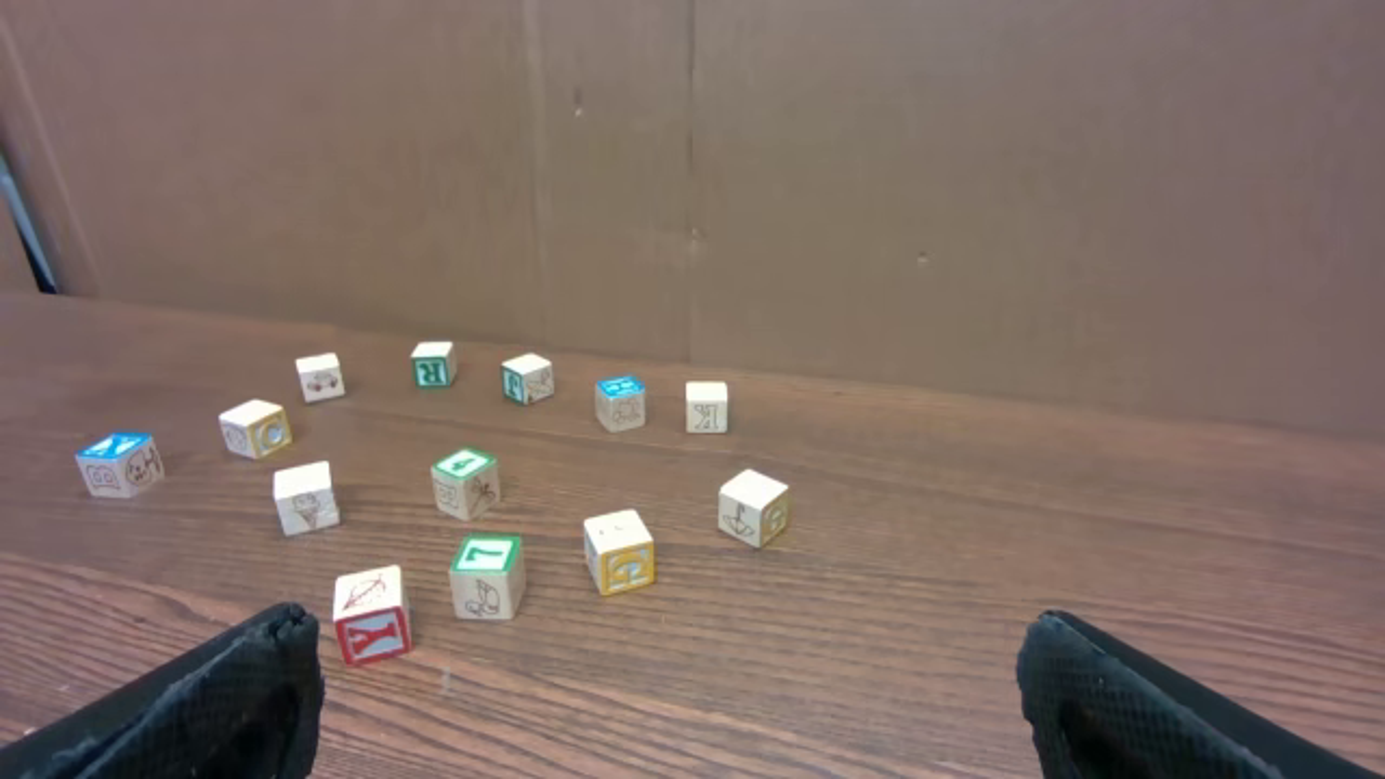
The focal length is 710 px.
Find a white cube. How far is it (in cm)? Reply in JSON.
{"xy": [752, 500], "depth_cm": 40.3}
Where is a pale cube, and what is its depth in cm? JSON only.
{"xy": [487, 563], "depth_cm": 34.6}
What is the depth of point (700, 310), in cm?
63.2
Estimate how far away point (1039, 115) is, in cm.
49.8
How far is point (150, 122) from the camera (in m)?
0.75
